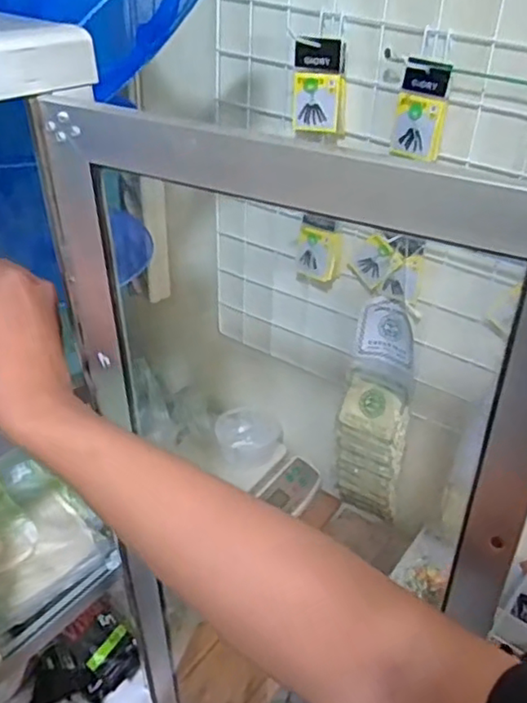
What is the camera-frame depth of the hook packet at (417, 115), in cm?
65.3
